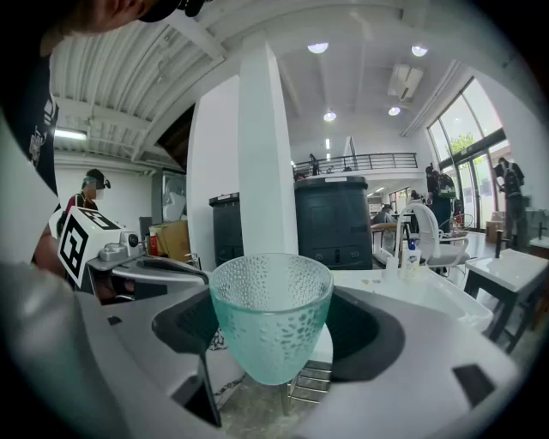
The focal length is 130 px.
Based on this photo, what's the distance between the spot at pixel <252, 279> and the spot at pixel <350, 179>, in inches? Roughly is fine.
31 inches
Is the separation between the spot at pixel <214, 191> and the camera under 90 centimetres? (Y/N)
N
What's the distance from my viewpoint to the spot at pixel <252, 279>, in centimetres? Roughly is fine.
10 centimetres
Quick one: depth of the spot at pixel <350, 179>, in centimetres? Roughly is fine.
67 centimetres
